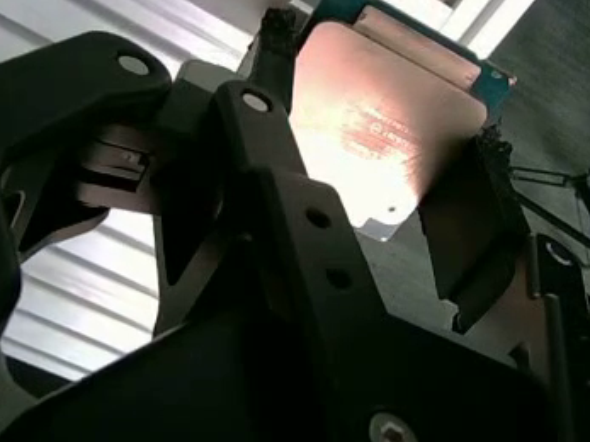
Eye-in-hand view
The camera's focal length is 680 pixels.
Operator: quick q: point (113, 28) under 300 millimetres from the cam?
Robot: no
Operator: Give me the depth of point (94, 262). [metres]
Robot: approximately 0.537 metres
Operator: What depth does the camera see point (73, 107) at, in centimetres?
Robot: approximately 9.0 centimetres
